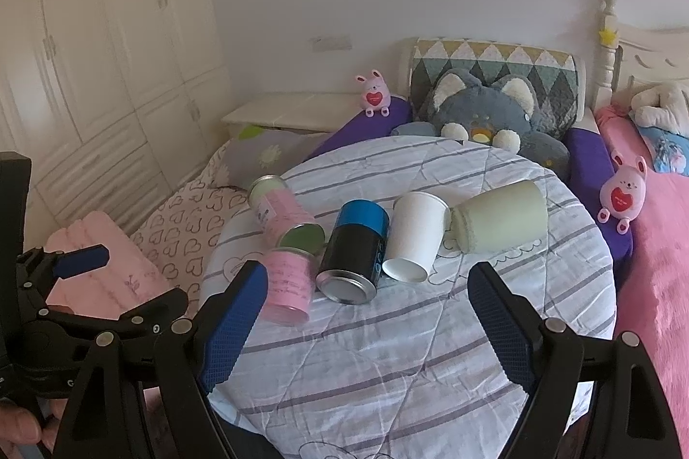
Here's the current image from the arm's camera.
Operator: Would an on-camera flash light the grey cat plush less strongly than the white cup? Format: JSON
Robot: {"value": "yes"}
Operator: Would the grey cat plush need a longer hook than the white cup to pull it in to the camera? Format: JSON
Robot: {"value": "yes"}
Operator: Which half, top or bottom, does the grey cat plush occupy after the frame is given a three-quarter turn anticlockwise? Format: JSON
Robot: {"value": "bottom"}
